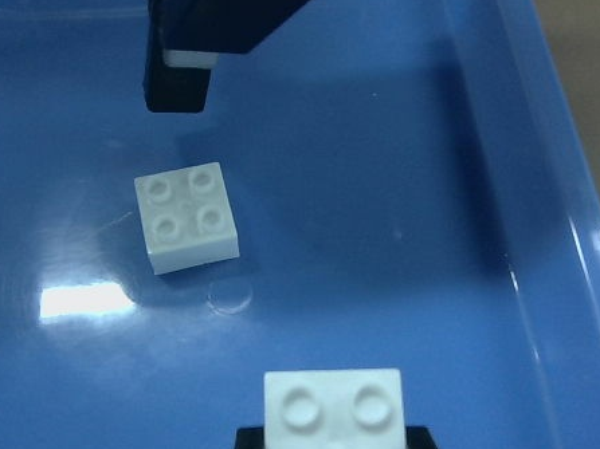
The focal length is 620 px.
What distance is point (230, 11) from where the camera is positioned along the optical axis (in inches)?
5.98

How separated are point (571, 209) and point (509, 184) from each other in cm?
3.3

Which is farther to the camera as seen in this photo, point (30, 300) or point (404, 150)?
point (404, 150)

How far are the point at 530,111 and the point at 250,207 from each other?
0.113 metres

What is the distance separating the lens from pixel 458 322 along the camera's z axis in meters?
0.232

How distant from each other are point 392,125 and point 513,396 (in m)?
0.119

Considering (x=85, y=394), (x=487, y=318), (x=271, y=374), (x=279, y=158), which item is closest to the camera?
(x=271, y=374)

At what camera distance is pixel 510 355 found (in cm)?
22.8

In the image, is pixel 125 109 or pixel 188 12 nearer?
pixel 188 12

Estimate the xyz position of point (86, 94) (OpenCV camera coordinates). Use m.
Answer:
(-0.091, -0.055, 0.265)

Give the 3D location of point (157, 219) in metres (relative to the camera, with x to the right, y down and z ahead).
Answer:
(-0.049, -0.002, 0.216)

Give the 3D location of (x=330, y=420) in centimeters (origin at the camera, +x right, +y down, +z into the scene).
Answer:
(0.7, 4.4, 14.0)

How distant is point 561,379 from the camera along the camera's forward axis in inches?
8.50

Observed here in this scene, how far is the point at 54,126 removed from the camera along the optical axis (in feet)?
0.846

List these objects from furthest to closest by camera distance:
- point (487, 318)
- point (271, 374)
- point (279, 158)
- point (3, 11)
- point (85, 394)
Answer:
point (3, 11) → point (279, 158) → point (487, 318) → point (85, 394) → point (271, 374)

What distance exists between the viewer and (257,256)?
0.238 metres

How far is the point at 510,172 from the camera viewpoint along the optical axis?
249mm

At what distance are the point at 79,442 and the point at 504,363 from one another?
15.1 centimetres

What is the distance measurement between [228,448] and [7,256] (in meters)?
0.110

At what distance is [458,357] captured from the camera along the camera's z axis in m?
0.227

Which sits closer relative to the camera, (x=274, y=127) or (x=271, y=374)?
(x=271, y=374)

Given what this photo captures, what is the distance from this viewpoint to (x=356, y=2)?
29.7 cm

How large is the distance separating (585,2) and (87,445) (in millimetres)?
295
